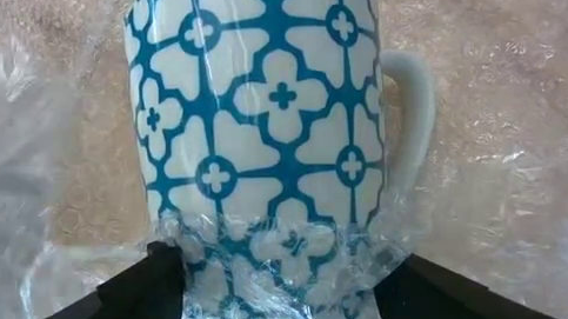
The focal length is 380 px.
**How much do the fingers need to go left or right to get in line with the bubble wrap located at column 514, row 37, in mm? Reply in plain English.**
91mm to the right to line up with the bubble wrap located at column 514, row 37.

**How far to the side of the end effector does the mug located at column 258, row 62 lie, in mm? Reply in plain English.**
From here, 7mm to the left.

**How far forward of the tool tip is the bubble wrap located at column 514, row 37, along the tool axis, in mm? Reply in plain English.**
Still 56mm.

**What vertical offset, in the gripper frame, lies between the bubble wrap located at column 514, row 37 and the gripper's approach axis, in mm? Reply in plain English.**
Shift 62mm up to line up.

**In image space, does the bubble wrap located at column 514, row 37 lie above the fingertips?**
Yes.

